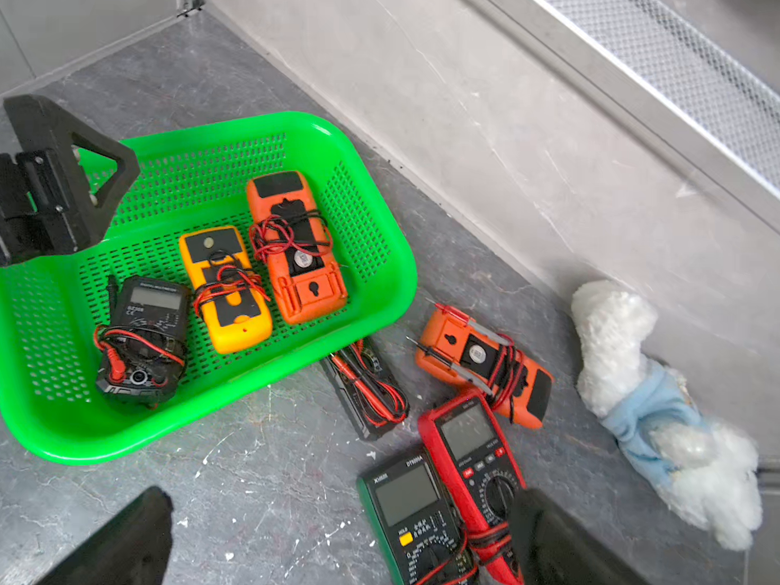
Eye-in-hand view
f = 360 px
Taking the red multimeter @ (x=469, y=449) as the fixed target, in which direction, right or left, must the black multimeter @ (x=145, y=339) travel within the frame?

right

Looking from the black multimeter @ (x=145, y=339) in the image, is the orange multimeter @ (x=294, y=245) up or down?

up

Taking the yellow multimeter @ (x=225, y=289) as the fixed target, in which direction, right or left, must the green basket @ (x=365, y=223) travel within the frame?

left

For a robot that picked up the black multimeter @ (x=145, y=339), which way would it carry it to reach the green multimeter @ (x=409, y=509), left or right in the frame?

right

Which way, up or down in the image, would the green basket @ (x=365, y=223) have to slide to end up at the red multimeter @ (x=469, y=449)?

down

